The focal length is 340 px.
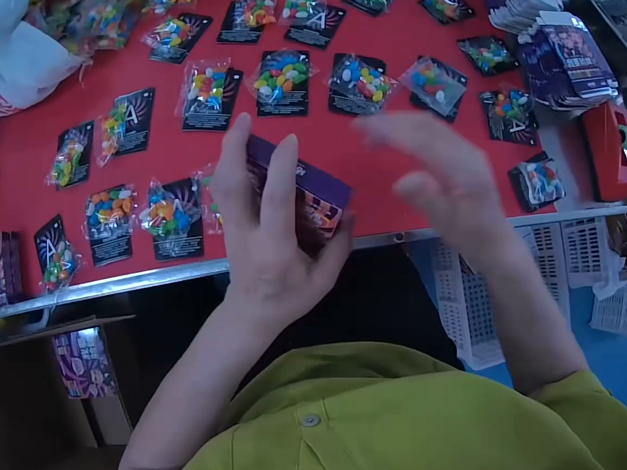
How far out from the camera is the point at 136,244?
13.77 inches

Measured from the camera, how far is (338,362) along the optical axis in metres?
0.328

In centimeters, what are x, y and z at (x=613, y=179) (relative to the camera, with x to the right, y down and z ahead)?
(43.4, -9.9, 34.4)

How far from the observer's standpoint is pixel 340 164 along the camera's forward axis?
36.4 centimetres

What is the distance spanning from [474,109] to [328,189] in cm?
29.4

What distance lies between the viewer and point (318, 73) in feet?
1.221

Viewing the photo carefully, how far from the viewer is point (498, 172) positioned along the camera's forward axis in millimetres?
373

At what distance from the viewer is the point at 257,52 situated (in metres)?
0.375

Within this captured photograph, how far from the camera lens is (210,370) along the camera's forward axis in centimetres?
24.3

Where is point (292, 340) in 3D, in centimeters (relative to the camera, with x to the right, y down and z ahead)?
(-2.6, 11.9, 37.0)

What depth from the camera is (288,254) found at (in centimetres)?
21.3

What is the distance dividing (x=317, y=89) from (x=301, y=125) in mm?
49

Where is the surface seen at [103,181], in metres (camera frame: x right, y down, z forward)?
(-0.259, -0.071, 0.351)

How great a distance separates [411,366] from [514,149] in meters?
0.306

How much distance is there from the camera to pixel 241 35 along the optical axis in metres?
0.377
